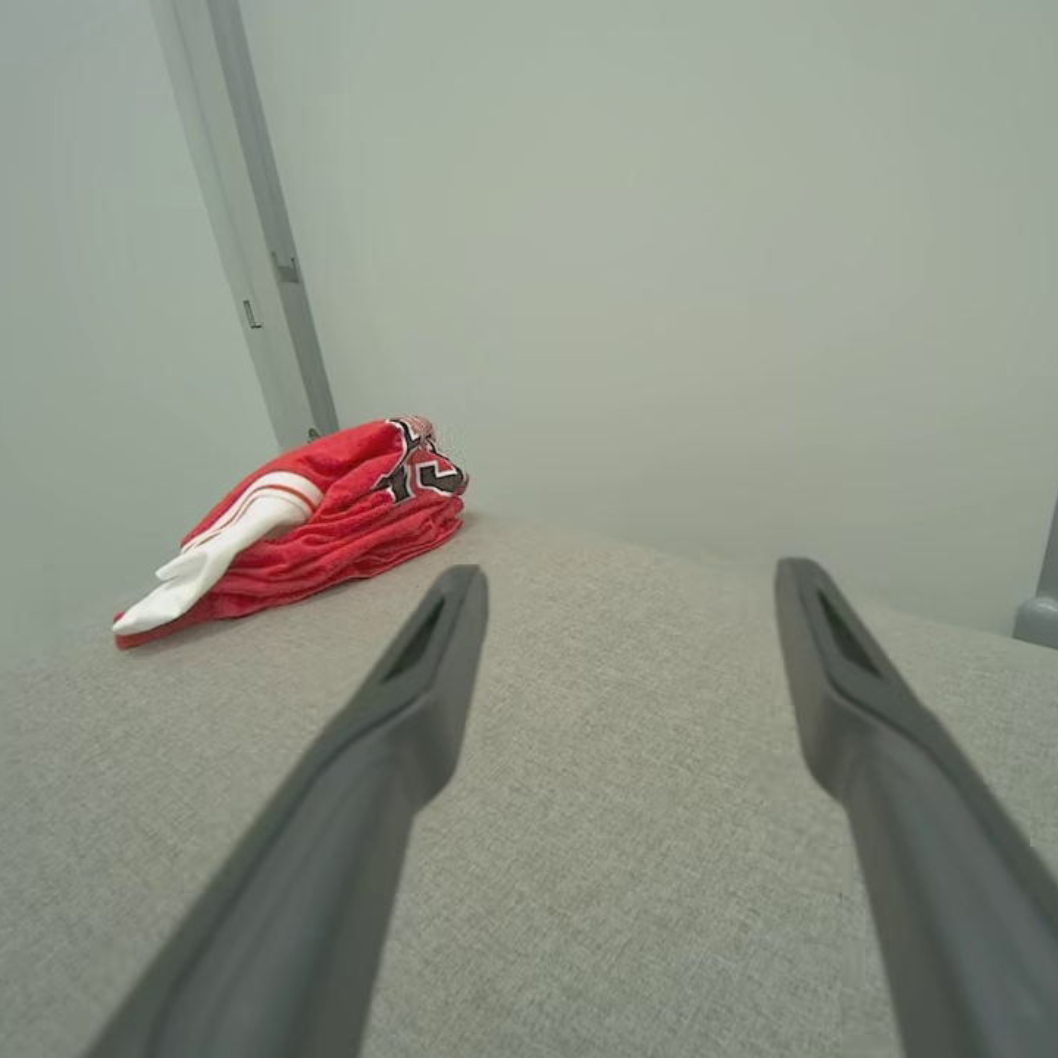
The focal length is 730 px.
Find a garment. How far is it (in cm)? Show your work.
Pixel: (348, 504)
Edges: (162, 568), (459, 469)
Size in the image = √((459 - 162)² + (568 - 469)²) = 313 px
Real size ≈ 18.7 cm
Depth = focal length × real size / size in the image = 730 × 18.7 / 313 = 43.6 cm
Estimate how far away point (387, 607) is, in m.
0.41
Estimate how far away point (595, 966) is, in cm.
20.9
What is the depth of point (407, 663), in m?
0.09
